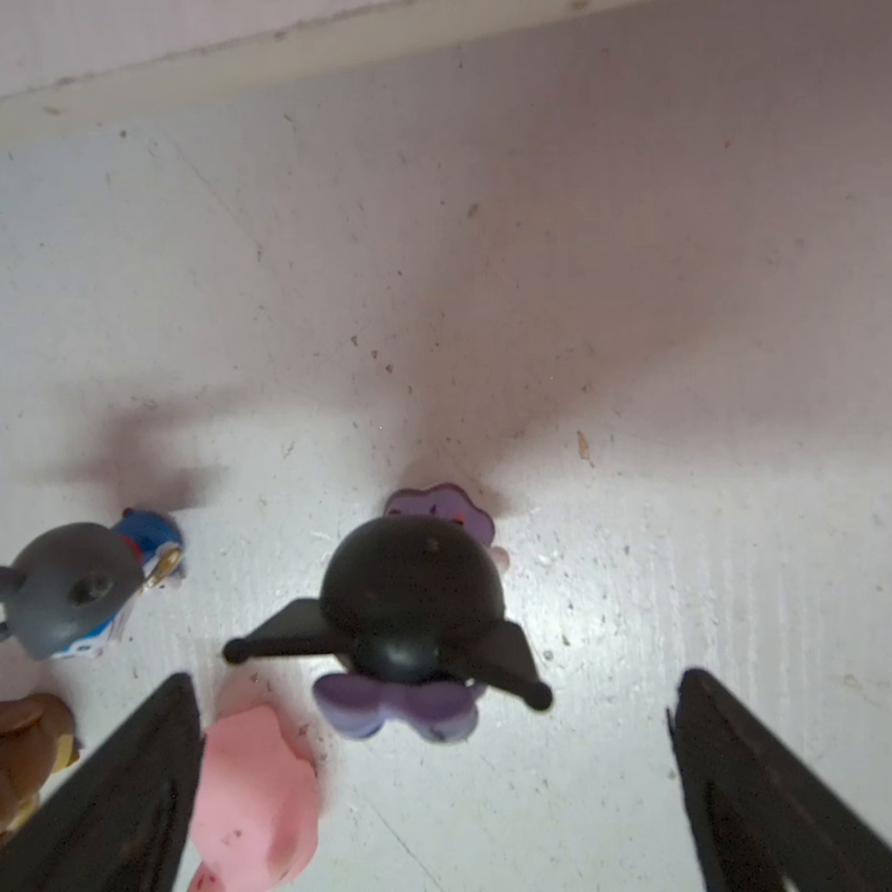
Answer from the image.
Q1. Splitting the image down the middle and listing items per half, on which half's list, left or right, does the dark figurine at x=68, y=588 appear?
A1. left

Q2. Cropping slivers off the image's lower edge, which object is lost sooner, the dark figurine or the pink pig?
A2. the pink pig

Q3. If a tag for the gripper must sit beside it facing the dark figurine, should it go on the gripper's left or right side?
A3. left

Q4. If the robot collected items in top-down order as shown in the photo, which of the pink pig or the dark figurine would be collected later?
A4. the pink pig

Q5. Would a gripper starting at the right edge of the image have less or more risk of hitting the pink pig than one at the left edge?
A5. less

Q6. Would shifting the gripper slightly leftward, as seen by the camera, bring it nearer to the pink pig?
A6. yes

